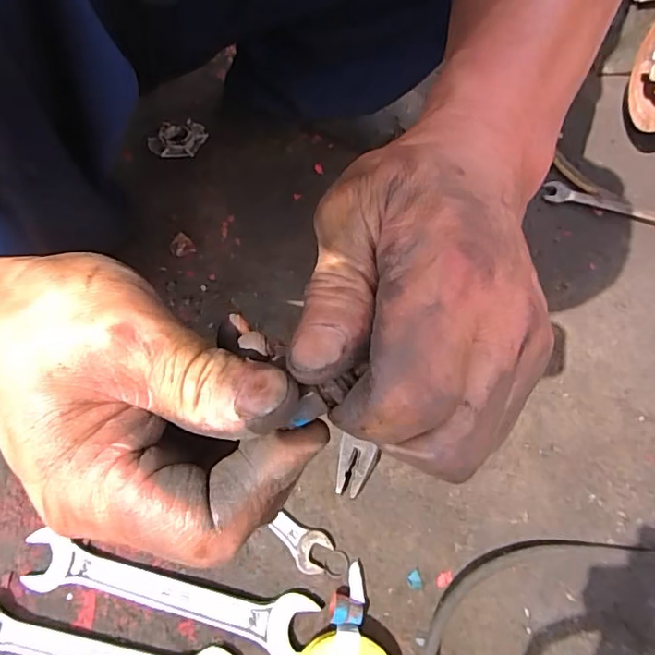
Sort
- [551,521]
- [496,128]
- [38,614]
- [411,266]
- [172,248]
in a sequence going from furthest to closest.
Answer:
[172,248], [551,521], [38,614], [496,128], [411,266]

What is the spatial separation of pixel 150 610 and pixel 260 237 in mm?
337

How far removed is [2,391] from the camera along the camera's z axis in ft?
0.467

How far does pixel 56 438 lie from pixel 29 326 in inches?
1.29

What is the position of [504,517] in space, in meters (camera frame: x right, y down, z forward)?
(0.135, 0.147, 0.440)

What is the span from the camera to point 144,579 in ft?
1.277

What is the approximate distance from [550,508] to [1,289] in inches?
16.69

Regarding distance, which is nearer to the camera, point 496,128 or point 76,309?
point 76,309

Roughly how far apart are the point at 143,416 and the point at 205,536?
0.126 feet

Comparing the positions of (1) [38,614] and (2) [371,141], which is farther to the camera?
(2) [371,141]

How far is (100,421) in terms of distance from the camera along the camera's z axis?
0.143 meters

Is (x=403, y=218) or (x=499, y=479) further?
(x=499, y=479)

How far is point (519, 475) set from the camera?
1.487ft

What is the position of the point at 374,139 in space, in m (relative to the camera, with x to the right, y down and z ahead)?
(0.047, -0.199, 0.571)

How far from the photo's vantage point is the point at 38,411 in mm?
138

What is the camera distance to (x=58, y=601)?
38.0 cm

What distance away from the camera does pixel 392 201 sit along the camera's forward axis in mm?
159

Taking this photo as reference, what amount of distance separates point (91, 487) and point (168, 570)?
29.9cm

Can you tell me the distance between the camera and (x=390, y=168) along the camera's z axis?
165 millimetres

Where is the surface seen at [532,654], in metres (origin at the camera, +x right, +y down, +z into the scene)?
(0.141, 0.228, 0.401)

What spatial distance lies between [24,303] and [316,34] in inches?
17.84

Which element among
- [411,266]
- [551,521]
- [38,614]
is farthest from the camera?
[551,521]

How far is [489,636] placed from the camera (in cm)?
40.4
